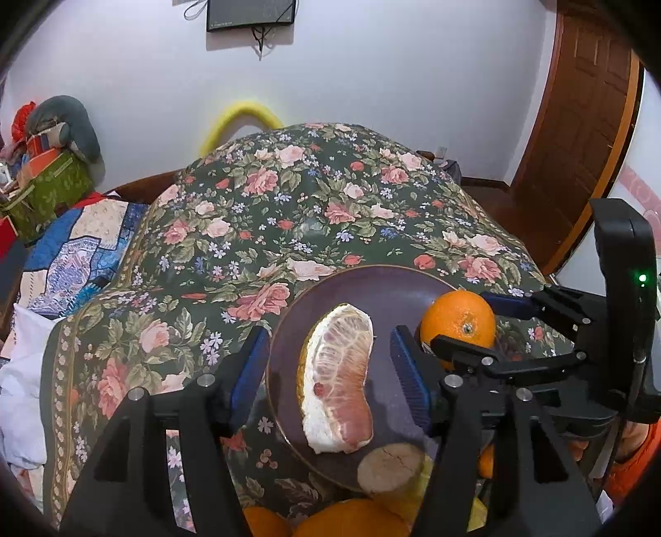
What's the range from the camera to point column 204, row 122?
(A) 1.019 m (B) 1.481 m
A
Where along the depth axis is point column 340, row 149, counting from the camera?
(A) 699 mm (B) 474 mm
B
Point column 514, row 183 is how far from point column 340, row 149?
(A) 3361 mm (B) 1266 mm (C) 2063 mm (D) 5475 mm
C
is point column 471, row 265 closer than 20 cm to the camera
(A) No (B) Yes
A
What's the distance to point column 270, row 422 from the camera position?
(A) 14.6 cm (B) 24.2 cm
A
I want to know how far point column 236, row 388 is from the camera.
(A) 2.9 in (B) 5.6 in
A
